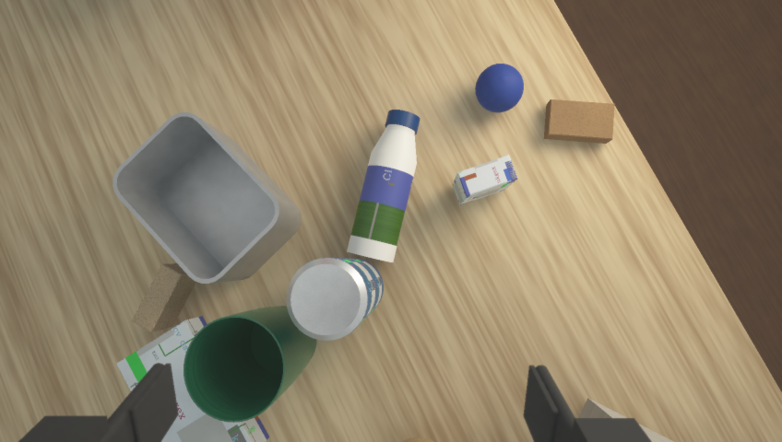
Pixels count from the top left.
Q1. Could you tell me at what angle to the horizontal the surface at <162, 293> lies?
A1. 0 degrees.

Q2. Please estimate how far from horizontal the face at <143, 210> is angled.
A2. 90 degrees.

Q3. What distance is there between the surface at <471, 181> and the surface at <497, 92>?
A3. 8.7 cm.

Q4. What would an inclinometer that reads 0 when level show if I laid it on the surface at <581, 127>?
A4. 0 degrees.

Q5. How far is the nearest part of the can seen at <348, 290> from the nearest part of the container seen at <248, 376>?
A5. 2.1 cm.

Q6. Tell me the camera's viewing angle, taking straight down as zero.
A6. 6 degrees.

